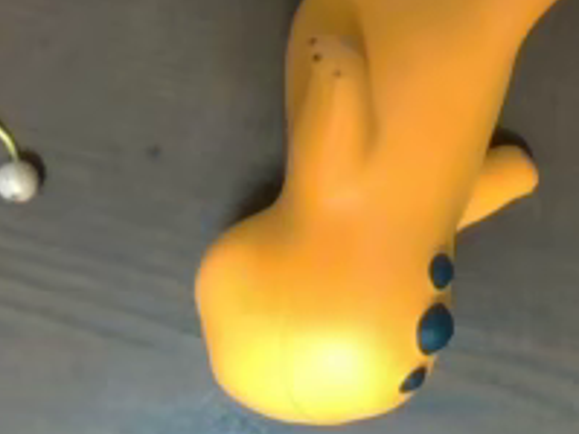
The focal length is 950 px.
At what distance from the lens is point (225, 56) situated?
11.92 inches

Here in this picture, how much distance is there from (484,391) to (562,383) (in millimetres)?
26

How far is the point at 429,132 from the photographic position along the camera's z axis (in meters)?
0.234

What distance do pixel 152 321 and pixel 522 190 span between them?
120mm

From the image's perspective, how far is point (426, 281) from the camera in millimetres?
237

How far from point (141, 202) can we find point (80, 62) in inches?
1.80

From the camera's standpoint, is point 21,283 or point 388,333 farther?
point 21,283

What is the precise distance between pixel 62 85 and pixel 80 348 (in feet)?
0.260

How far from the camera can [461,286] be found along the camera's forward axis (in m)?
0.296

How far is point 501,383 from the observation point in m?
0.294

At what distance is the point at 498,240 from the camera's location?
0.295 meters

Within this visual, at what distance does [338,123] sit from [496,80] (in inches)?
1.85

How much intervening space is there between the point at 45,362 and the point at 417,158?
0.456 ft

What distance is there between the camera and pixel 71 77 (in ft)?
1.004

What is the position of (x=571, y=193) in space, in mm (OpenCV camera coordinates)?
(90, -8, 293)

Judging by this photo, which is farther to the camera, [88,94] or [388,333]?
[88,94]

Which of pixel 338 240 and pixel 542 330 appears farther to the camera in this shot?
pixel 542 330

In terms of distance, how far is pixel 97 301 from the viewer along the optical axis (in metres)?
0.304

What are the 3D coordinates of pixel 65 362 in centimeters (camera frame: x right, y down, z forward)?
(-6.6, 4.4, 30.4)

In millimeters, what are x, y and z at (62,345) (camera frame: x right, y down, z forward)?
(-66, 39, 304)

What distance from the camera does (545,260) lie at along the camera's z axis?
0.294 metres
